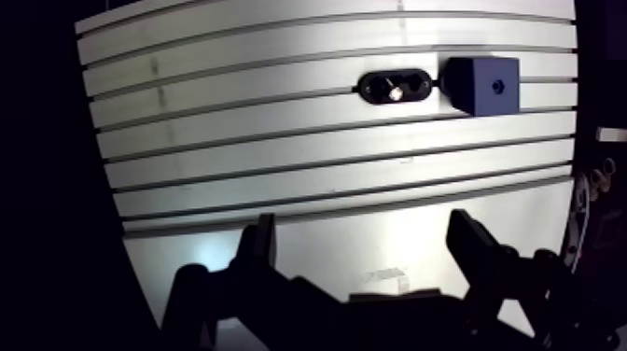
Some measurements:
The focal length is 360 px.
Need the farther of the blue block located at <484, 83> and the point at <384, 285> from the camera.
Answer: point at <384, 285>
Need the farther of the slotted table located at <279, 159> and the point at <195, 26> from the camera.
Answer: slotted table located at <279, 159>
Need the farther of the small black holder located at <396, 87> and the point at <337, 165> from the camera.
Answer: point at <337, 165>
